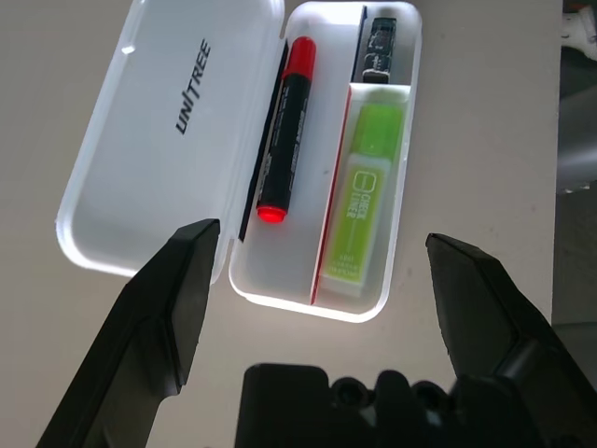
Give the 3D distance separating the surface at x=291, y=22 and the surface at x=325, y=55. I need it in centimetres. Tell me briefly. About 3.4 centimeters apart.
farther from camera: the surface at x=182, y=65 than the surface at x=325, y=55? Nope.
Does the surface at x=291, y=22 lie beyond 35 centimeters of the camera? Nope.
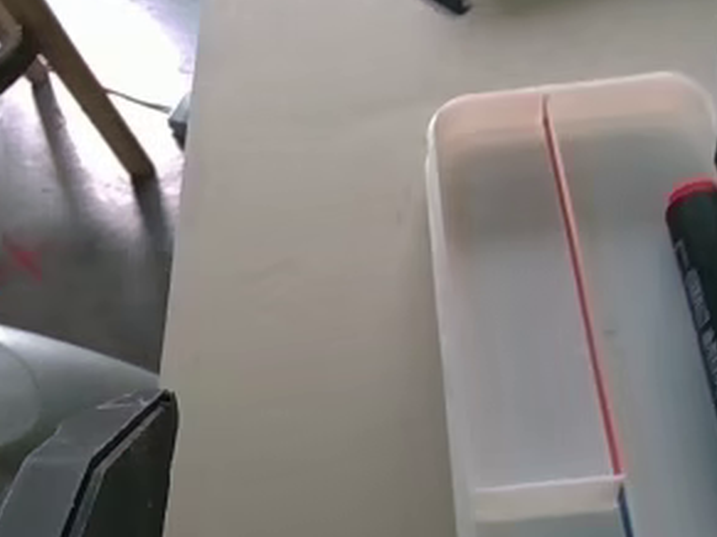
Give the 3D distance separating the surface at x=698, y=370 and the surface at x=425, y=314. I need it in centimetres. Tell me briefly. About 7.7 centimeters apart.
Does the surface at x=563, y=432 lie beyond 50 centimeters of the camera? Nope.
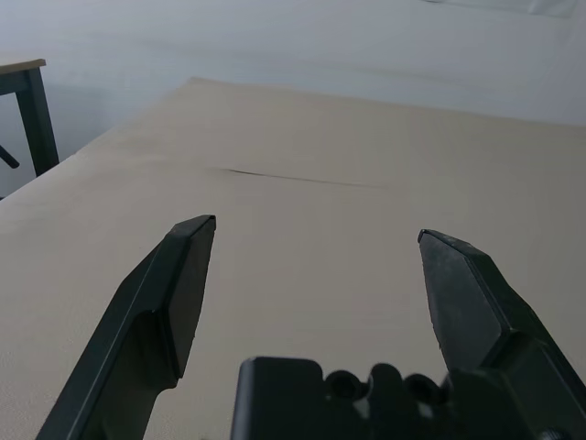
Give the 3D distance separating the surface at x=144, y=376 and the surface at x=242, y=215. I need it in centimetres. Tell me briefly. About 26.0 centimeters apart.
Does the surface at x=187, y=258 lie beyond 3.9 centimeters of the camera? Yep.
